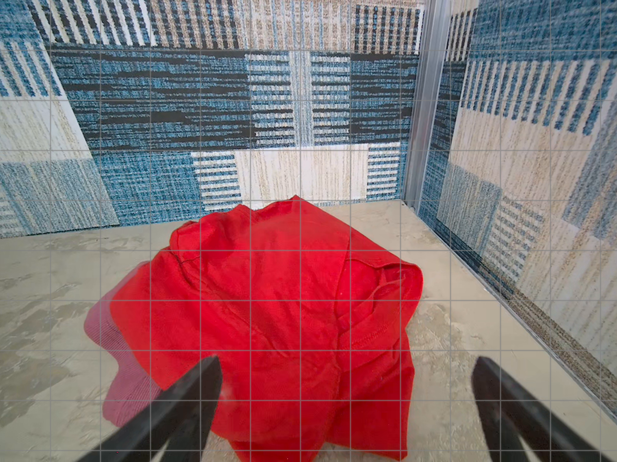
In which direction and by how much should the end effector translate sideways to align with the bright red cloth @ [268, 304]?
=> left 68 millimetres
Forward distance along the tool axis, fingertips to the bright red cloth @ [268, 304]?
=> roughly 122 millimetres
